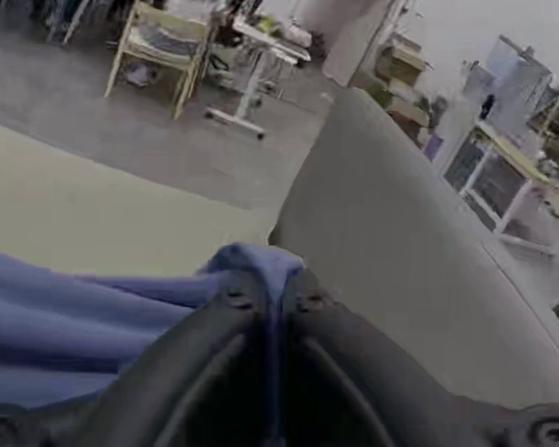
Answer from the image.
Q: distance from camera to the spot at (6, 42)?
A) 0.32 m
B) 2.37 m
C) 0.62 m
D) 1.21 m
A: B) 2.37 m
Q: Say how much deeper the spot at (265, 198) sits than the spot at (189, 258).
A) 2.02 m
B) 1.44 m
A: B) 1.44 m
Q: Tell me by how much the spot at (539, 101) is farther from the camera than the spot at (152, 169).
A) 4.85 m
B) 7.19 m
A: A) 4.85 m
